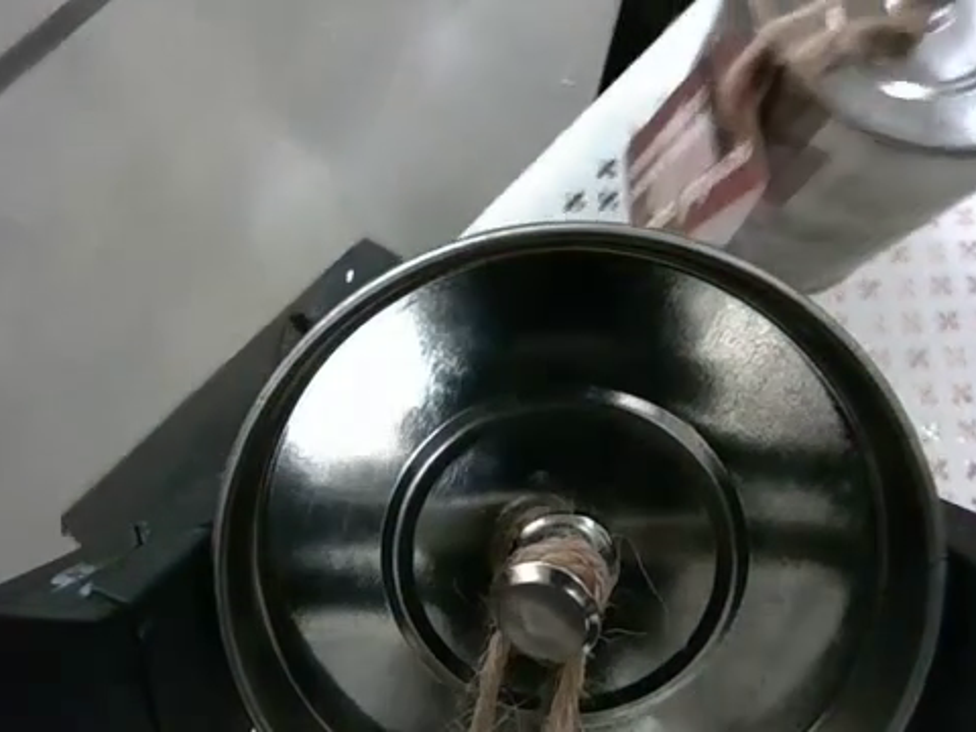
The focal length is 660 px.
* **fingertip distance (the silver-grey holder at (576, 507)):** 2.2 centimetres
